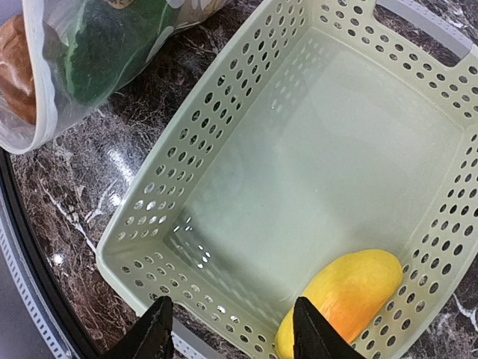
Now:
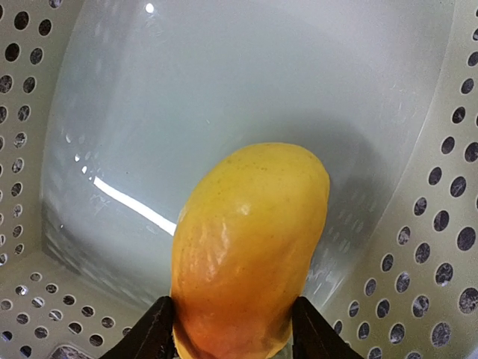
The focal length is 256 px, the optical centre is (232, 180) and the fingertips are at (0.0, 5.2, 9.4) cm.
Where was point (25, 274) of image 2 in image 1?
[151, 251]
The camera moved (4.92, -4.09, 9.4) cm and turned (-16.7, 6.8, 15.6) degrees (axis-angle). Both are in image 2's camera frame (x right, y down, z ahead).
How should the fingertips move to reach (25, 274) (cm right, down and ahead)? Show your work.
Match in image 1: (151, 251)
Lens distortion: too large to triangulate
Depth: about 12.0 cm
Right of the camera: about -13.3 cm
Down from the camera: about 6.1 cm
From the fingertips = (right, down, depth) - fingertips = (-13.3, 6.1, 12.0) - (0.0, 5.2, 9.4) = (-13.3, 0.9, 2.6) cm
Between the fingers? no
